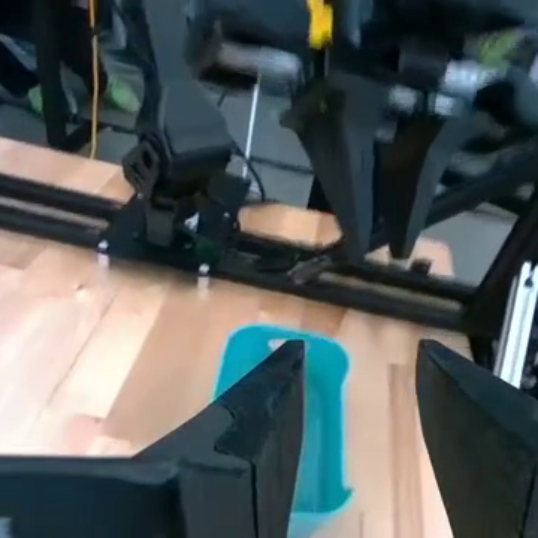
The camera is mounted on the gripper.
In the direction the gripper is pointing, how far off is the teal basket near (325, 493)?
Roughly 190 millimetres.
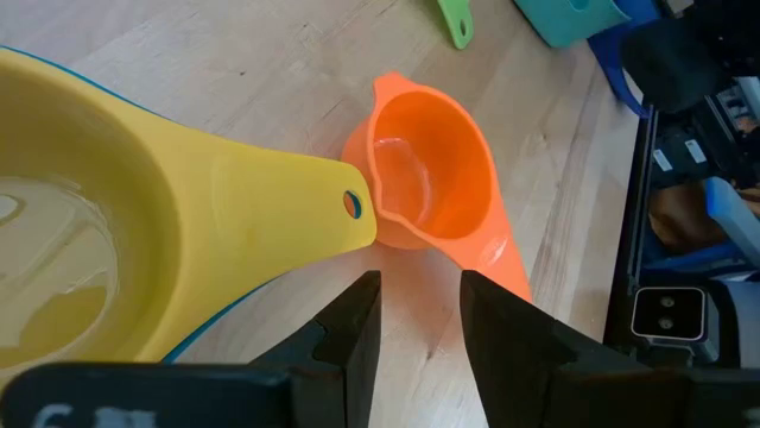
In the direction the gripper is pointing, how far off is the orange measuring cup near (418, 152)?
Roughly 104 millimetres.
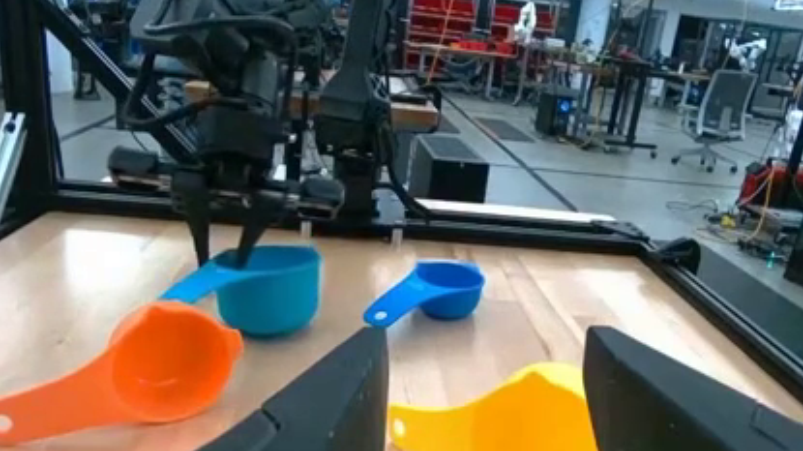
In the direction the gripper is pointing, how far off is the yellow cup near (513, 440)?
Roughly 196 millimetres.
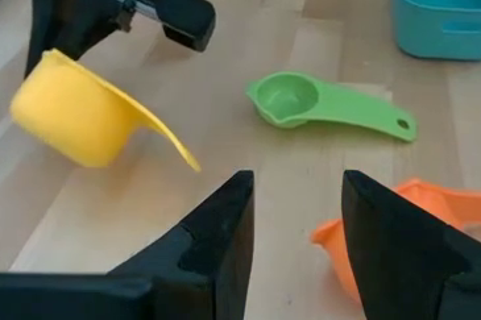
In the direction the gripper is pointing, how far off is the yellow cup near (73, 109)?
Roughly 167 millimetres.
